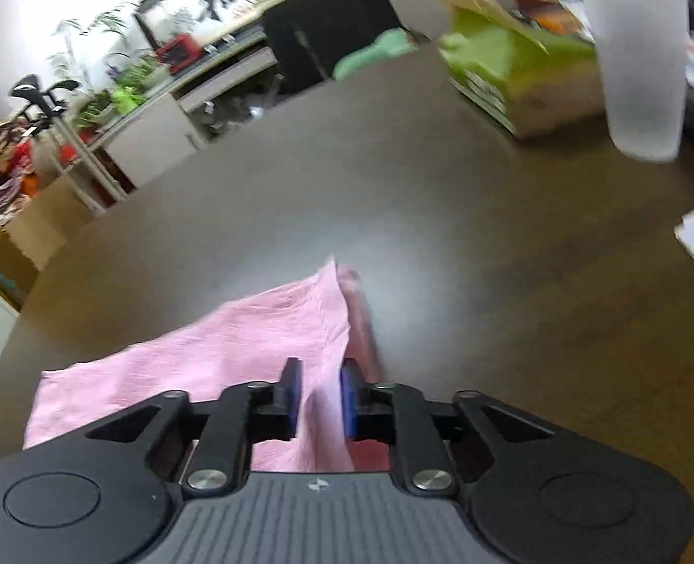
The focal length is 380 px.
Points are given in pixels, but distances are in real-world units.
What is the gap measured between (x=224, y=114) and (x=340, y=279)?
1.499 m

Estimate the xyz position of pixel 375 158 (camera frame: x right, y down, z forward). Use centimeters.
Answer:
(2.6, -11.0, 32.8)

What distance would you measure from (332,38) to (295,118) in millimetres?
863

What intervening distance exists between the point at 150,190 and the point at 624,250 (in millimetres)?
626

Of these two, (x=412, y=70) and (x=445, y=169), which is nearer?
(x=445, y=169)

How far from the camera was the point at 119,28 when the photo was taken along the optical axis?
1.405 m

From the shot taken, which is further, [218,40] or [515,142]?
[218,40]

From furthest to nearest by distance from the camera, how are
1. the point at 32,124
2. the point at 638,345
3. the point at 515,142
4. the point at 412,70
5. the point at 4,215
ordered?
1. the point at 4,215
2. the point at 32,124
3. the point at 412,70
4. the point at 515,142
5. the point at 638,345

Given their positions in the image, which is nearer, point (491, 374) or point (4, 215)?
point (491, 374)

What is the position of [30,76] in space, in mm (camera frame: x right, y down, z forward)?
(-1241, -829, 953)

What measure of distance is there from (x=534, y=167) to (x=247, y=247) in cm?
23.7

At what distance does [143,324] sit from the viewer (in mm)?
307

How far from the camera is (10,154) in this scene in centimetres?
143.5

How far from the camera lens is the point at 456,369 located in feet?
0.574

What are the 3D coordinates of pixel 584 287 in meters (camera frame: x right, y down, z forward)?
(0.124, 0.003, 0.170)

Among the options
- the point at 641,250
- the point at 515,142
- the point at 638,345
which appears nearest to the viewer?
the point at 638,345

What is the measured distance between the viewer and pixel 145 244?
0.421 meters

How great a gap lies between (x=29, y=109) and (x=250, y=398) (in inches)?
67.01

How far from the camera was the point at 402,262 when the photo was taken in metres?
0.235

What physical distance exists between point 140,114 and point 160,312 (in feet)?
4.653

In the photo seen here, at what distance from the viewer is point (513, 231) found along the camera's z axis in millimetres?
214

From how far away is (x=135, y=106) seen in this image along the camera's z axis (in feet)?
4.397

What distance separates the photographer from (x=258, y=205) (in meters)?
0.356
